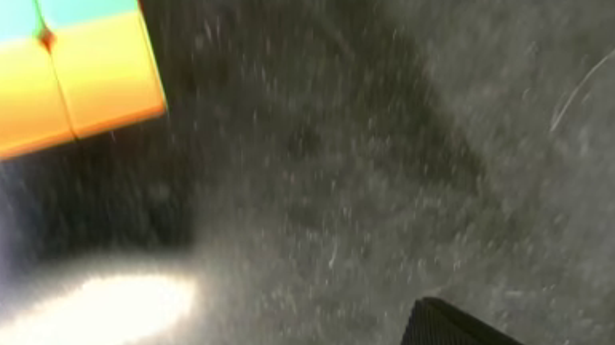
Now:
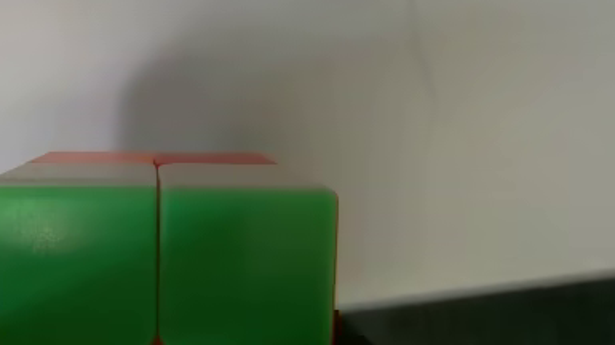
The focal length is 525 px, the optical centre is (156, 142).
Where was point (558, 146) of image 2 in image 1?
out of view
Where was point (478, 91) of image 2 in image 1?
out of view
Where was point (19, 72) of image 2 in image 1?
out of view
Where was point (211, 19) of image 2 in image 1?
out of view
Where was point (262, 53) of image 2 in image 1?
out of view
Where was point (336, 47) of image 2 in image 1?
out of view
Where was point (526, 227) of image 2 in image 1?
out of view
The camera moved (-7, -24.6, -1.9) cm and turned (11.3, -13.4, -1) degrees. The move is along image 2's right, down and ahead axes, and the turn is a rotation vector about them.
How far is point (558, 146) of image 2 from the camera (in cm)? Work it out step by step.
Match in image 1: out of view, so can't triangulate
Depth ≈ 21.3 cm
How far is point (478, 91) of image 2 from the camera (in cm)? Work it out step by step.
Match in image 1: out of view, so can't triangulate
Depth ≈ 21.7 cm
